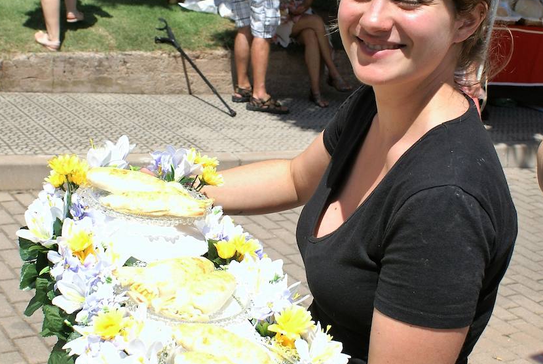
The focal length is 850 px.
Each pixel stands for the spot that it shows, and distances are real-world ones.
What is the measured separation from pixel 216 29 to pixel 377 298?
831cm

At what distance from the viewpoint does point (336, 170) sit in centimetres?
214

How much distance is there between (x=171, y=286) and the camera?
72.5 inches

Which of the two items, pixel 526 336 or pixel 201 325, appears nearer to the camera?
pixel 201 325

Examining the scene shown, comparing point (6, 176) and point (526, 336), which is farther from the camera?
point (6, 176)

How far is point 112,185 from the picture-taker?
2206mm

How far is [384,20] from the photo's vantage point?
1772 mm

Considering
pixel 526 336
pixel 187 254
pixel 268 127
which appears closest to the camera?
pixel 187 254

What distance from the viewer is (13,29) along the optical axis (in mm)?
8749

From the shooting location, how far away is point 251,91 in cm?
919

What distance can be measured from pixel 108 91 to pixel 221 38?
1.52 m

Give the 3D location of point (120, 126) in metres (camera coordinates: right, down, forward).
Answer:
(-1.35, -0.49, 7.63)

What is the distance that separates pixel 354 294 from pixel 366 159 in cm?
41

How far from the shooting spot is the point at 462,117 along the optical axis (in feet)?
6.10

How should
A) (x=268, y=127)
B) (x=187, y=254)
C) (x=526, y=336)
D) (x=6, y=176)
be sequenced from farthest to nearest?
(x=268, y=127), (x=6, y=176), (x=526, y=336), (x=187, y=254)

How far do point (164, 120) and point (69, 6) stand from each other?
1977 mm

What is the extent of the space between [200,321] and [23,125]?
5.89 metres

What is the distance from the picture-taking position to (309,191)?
245 cm

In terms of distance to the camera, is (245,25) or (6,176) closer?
(6,176)

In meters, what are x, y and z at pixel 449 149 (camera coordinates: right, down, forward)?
(0.36, -0.07, 1.75)

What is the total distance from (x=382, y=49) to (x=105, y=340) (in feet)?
2.72

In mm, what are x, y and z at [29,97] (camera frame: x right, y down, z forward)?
(-2343, -817, 8180)

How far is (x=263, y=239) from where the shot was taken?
613cm
